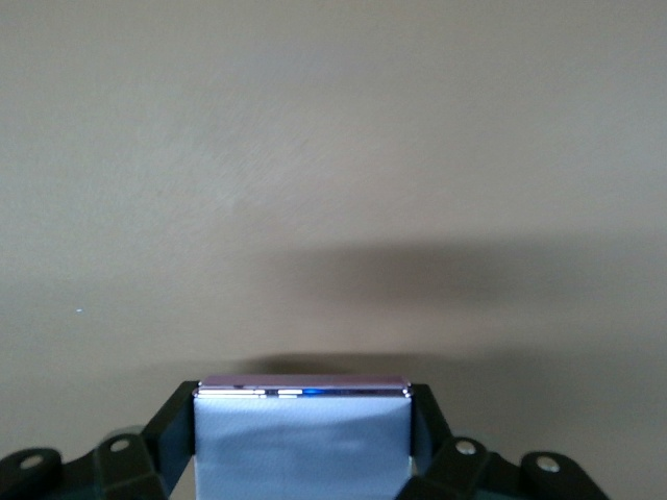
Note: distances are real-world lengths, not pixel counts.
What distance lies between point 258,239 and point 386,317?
6.9 centimetres

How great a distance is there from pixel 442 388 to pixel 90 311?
6.74 inches

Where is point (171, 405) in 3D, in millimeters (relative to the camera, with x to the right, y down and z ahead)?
(-54, 51, 132)

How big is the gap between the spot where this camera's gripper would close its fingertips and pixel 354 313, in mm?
44

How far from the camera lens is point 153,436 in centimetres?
11.6

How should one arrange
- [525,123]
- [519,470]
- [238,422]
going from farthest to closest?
[525,123] > [238,422] > [519,470]

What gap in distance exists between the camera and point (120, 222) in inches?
7.39

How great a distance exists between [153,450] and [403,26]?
0.615 ft

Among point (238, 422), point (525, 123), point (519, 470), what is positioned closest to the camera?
point (519, 470)

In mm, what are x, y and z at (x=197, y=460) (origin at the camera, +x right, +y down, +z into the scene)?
(-48, 73, 139)

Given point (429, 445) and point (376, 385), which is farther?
point (376, 385)

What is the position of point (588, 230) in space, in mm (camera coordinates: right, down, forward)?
(114, -9, 181)

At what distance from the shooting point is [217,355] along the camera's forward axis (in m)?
0.191

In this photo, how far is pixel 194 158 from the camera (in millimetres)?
184

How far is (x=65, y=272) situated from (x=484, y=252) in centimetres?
19.7

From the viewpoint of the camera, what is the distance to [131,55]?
0.597ft

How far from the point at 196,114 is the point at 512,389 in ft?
0.635

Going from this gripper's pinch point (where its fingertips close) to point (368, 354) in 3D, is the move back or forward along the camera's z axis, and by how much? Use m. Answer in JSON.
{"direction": "forward", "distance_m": 0.025}

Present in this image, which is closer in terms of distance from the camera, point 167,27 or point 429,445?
point 429,445

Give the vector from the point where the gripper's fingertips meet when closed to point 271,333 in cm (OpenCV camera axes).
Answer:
(-2.0, -2.1, 2.6)

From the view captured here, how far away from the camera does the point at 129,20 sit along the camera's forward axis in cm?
18.1

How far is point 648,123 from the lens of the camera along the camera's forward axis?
17.6 cm

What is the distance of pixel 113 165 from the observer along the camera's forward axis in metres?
0.186

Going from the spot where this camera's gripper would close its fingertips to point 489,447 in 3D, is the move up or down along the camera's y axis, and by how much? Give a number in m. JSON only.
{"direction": "down", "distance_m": 0.033}

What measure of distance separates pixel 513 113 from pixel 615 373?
0.423 feet

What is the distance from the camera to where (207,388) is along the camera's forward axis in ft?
0.455

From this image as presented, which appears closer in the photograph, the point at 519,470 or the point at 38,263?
the point at 519,470
